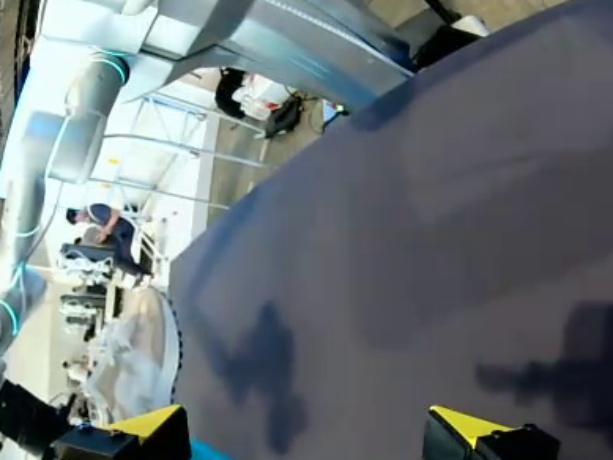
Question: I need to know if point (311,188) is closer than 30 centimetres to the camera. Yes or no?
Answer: No.

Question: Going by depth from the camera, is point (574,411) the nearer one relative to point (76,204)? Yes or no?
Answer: Yes.

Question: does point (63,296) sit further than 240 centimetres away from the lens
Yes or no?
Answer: Yes.

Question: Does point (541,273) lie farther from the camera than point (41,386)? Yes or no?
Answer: No.

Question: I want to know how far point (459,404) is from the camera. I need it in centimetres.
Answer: Around 30.5 centimetres.

